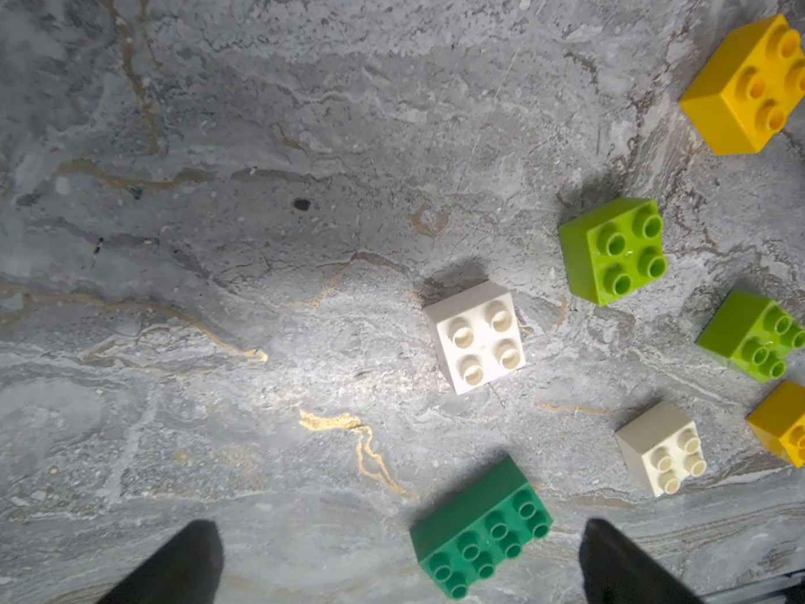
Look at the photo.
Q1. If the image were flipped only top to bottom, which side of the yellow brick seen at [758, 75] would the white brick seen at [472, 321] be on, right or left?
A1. left

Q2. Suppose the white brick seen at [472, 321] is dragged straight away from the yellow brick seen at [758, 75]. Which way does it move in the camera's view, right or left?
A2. left

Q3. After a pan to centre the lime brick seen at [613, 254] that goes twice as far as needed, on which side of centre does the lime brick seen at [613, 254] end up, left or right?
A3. left

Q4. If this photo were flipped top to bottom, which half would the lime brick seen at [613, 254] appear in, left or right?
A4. right

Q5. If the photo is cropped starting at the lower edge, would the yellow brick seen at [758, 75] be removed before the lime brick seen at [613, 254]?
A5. no

